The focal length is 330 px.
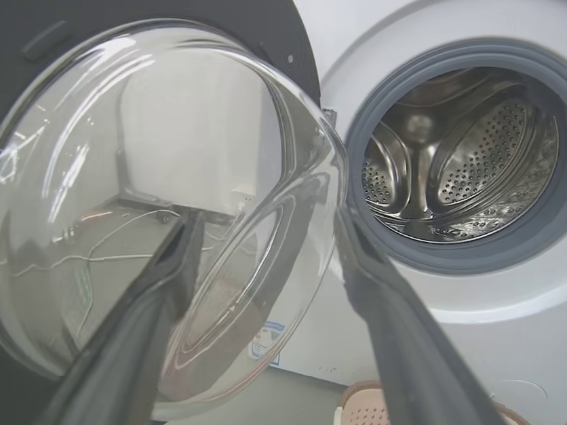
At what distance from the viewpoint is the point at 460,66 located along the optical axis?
1.384 ft

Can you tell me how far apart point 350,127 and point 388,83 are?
0.08m

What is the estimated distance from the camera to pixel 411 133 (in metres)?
0.83

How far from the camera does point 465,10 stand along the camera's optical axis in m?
0.39

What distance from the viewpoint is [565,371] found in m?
0.56

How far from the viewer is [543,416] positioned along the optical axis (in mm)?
611

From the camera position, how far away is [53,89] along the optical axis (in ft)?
0.55

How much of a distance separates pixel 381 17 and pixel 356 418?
0.60 meters

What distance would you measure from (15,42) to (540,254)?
0.64 m

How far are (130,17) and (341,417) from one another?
541mm

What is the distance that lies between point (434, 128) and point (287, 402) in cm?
70.4

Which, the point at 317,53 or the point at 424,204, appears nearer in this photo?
the point at 317,53

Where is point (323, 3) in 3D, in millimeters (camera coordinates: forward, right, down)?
(408, 50, -264)

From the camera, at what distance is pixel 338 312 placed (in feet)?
1.98

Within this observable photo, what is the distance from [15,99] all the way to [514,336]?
27.23 inches

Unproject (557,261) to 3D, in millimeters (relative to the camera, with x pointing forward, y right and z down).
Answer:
(502, 411, 74)

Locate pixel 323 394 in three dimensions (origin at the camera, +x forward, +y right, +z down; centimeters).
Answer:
(69.2, 8.0, 37.0)

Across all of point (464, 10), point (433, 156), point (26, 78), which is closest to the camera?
point (26, 78)

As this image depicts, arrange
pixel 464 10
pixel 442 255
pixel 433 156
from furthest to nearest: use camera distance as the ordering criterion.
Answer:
pixel 433 156 > pixel 442 255 > pixel 464 10

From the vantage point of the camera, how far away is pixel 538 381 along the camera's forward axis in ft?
1.90

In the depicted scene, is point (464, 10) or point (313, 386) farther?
point (313, 386)

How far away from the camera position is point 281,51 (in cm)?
31.9

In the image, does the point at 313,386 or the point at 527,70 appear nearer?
the point at 527,70
